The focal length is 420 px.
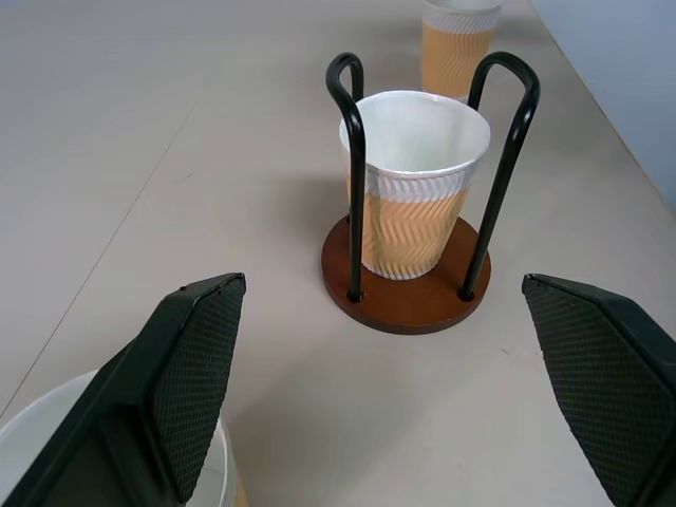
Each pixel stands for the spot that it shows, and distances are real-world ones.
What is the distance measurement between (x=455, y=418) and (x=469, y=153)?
5.31 inches

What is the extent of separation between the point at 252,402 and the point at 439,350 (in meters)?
0.104

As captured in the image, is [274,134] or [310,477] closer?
[310,477]

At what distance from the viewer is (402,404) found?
0.211m

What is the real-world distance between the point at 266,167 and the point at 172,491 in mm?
293

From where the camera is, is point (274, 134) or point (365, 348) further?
point (274, 134)

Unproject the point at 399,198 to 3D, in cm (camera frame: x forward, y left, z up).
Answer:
(19.3, -2.8, 2.7)

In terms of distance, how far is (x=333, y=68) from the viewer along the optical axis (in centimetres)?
18.1

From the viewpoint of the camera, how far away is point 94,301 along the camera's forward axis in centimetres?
26.0

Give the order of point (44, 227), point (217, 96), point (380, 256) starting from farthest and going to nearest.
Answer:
point (217, 96) → point (44, 227) → point (380, 256)

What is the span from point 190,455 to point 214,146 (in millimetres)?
326

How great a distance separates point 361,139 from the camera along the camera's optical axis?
0.170m

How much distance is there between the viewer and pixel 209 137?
36.9 cm

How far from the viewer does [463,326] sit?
239 millimetres

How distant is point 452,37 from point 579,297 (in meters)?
0.348

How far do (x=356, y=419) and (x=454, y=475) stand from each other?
51mm

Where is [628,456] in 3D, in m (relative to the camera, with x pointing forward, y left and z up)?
(0.067, -0.047, -0.033)

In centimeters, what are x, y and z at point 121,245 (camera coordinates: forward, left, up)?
(28.9, 15.1, 0.7)

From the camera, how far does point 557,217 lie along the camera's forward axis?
29.1 centimetres

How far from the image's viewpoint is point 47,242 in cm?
29.5

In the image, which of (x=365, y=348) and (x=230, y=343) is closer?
(x=230, y=343)

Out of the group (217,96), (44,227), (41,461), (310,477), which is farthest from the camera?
(217,96)

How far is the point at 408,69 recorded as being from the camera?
0.438 m
